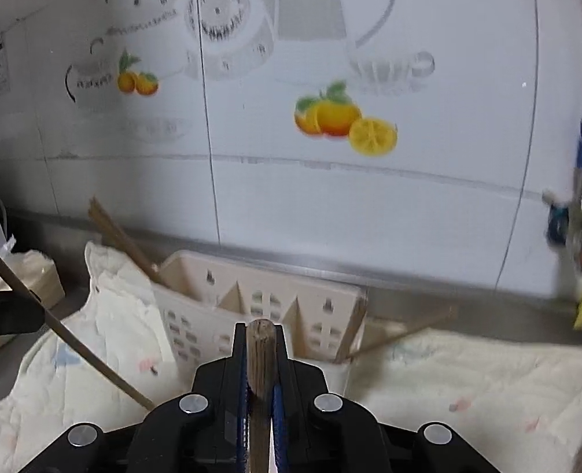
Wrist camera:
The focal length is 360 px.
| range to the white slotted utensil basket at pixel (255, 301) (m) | 0.34 |
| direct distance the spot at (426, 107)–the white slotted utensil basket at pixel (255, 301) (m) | 0.24 |
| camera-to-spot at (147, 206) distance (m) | 0.45 |
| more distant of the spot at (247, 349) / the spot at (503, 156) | spot at (503, 156) |
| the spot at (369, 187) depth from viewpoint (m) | 0.34 |
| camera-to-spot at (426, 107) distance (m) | 0.29 |
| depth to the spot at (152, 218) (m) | 0.45 |
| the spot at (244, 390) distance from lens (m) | 0.08 |
